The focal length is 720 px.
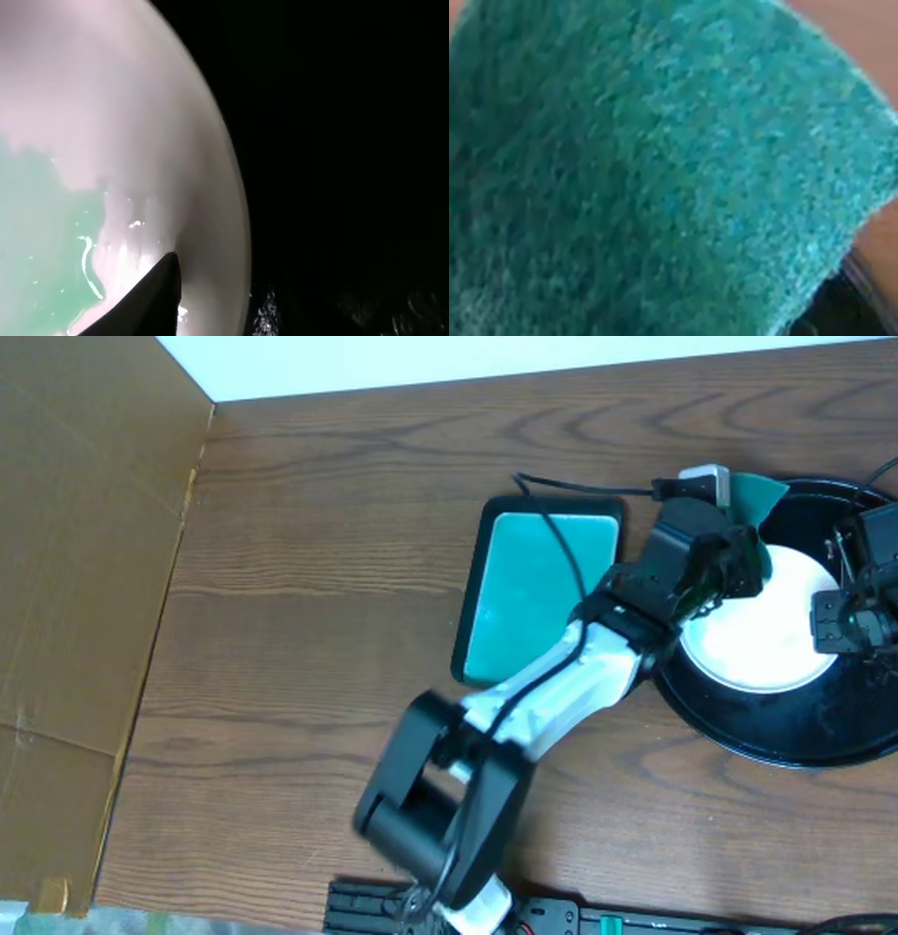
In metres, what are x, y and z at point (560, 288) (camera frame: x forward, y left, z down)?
(0.073, 0.012, 0.013)

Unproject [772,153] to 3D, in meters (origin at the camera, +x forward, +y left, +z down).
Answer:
(0.081, -0.011, -0.001)

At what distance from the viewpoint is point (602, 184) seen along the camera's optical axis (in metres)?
0.08

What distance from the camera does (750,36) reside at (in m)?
0.09

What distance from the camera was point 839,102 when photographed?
87 millimetres

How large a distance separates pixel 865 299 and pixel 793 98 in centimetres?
24.7

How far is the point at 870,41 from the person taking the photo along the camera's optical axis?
0.43m

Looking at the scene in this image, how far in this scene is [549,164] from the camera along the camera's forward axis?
0.253ft

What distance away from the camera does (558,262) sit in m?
0.07

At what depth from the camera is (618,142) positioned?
77 millimetres

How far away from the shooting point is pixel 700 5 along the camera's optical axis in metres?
0.09

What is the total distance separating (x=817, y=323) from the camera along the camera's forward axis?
30.3cm

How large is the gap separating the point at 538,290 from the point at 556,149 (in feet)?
0.05

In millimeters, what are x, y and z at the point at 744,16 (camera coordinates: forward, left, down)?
(86, -8, -17)
